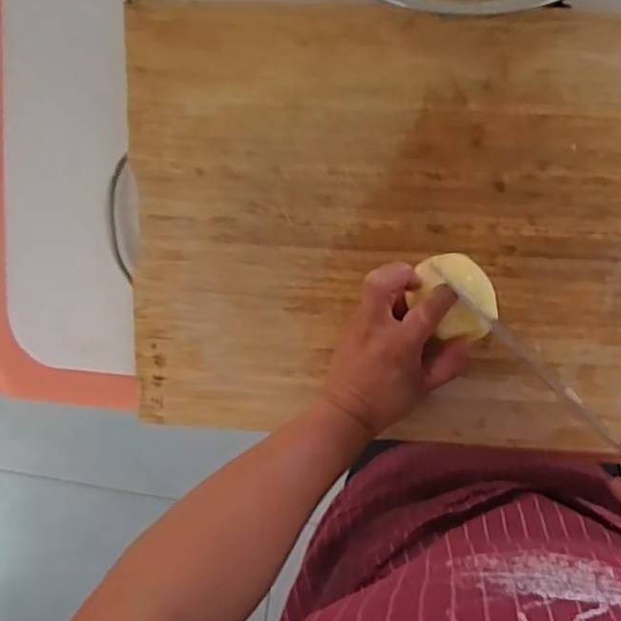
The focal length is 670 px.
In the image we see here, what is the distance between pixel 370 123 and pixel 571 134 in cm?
15.6

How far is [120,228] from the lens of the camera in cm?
60.3

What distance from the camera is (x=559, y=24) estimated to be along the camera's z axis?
499mm

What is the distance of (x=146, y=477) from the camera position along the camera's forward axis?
151.7 cm

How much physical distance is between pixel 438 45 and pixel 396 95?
48 millimetres

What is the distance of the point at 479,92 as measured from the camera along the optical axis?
51.6cm

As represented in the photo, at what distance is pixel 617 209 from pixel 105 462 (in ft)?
4.25

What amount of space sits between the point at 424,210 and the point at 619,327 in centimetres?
18.4

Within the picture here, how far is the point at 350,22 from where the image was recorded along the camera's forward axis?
1.715ft

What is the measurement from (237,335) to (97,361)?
13.6cm

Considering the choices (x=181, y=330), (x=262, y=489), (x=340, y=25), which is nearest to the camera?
(x=262, y=489)

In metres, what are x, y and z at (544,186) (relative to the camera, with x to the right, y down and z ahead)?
(0.185, -0.097, 0.515)

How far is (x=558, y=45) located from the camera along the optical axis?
1.637 ft

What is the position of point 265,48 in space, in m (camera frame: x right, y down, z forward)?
(-0.033, -0.203, 0.543)

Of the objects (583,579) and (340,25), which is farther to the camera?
(340,25)

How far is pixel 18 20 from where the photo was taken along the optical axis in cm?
59.4

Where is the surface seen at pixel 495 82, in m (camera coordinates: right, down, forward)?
(0.144, -0.175, 0.513)

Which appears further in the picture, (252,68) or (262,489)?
(252,68)

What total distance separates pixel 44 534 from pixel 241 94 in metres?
1.28

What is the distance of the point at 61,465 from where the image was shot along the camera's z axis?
1.52 metres

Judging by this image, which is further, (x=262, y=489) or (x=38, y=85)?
(x=38, y=85)

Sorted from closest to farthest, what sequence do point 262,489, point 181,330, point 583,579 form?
point 583,579 → point 262,489 → point 181,330

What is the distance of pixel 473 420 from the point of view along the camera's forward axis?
54.1 cm
